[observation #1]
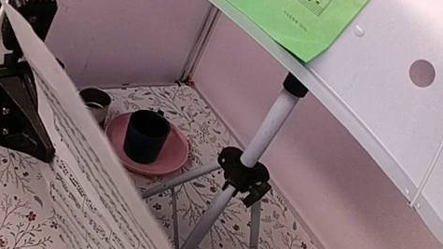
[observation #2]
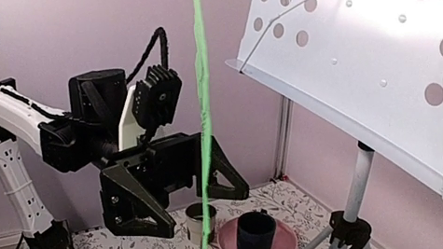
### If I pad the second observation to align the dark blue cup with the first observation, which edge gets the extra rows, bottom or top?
bottom

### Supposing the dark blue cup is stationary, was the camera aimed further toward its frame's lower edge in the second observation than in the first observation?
no

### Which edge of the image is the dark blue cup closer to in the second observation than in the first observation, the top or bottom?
bottom

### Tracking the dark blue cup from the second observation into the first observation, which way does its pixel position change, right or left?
left

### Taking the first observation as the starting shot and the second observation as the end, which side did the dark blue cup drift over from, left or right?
left

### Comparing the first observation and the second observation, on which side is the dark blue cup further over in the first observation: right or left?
left

